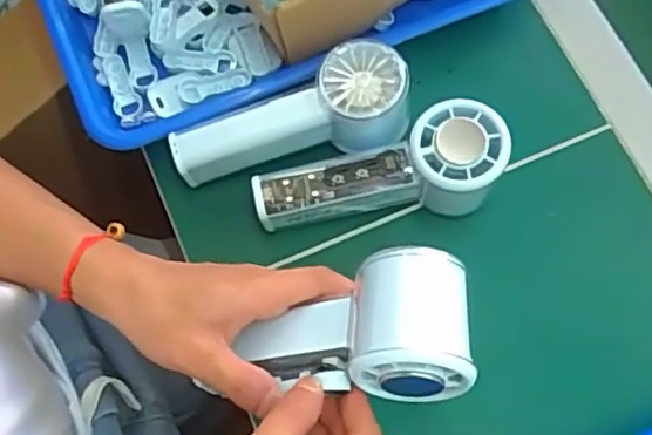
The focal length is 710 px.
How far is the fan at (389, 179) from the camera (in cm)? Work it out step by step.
Opposite edges: (263, 229), (509, 131)
True size ~ 17.0 cm
Size in pixels = sqrt((509 - 263)**2 + (229 - 131)**2) = 265 px
Depth = focal length * true size / size in pixels = 710 * 17.0 / 265 = 45.5 cm
